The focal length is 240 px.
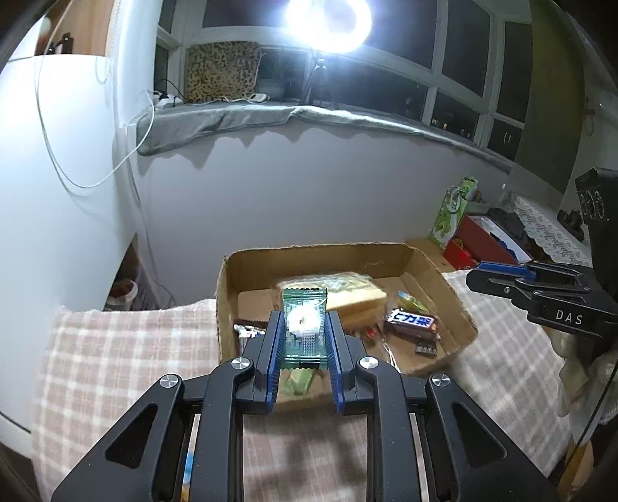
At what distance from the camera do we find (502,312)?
298mm

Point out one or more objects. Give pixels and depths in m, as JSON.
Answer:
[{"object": "teal wrapped candy", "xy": [303, 322], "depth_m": 0.121}, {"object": "cardboard box", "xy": [421, 256], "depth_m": 0.296}]

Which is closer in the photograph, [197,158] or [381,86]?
[197,158]

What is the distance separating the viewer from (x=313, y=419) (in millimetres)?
182

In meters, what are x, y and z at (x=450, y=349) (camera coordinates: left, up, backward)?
(-0.176, -0.110, -0.231)

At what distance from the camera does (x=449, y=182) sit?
76.5cm

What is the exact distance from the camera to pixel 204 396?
60mm

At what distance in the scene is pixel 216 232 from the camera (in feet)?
2.17

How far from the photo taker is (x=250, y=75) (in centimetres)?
88.9

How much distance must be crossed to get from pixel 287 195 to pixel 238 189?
0.14m

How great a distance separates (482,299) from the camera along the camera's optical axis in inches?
12.64

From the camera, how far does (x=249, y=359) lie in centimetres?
8.0

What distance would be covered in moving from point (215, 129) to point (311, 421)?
0.59 m

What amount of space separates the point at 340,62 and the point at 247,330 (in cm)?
141.5

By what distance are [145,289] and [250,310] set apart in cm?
61.6

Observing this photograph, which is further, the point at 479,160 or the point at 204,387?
the point at 479,160

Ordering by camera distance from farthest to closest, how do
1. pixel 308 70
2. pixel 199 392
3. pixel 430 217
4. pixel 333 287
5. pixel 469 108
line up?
pixel 469 108, pixel 308 70, pixel 430 217, pixel 333 287, pixel 199 392

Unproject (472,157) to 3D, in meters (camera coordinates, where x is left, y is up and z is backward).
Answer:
(-0.671, 0.398, -0.711)
